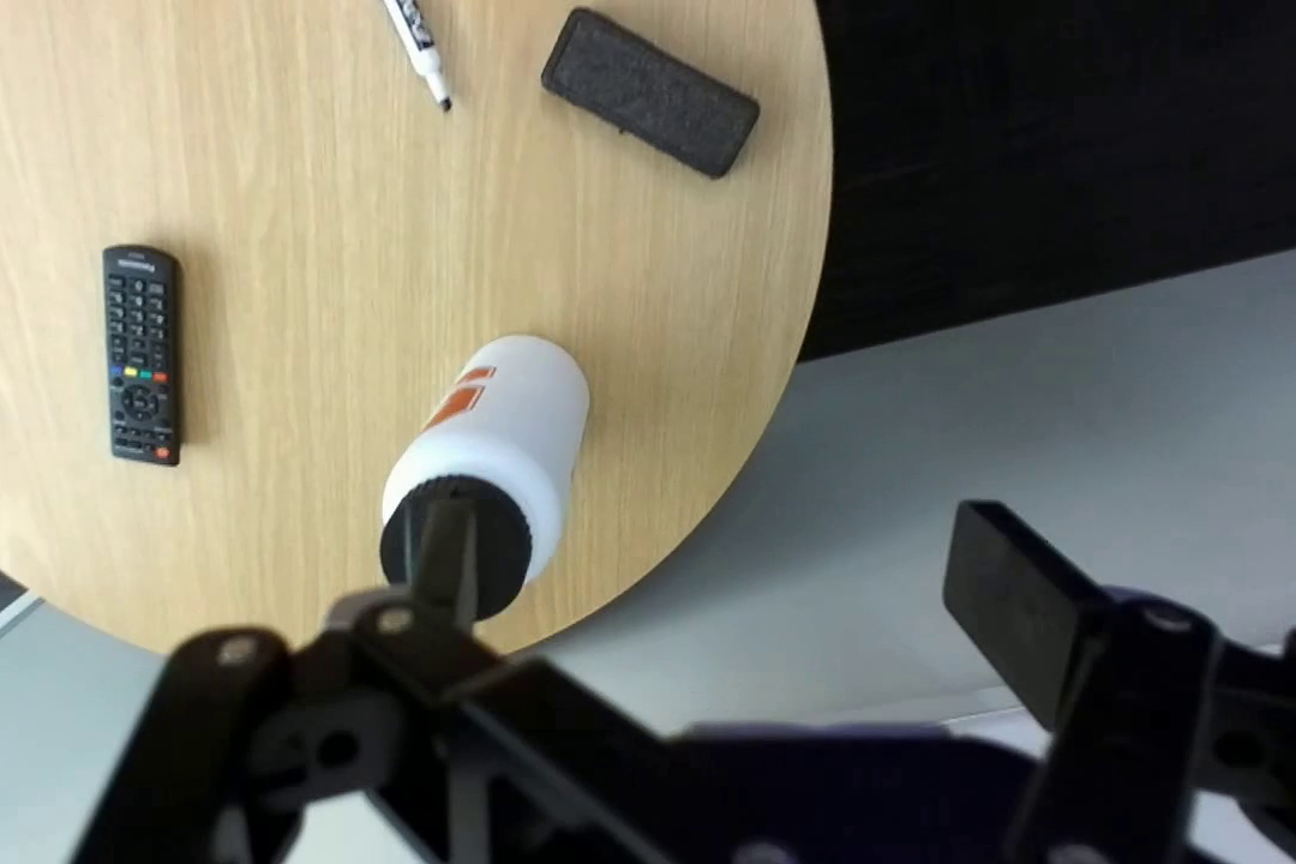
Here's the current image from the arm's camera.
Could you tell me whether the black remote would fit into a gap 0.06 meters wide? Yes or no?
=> Yes.
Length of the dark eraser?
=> Roughly 0.12 meters at its longest.
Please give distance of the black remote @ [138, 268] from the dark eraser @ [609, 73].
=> ~0.34 meters
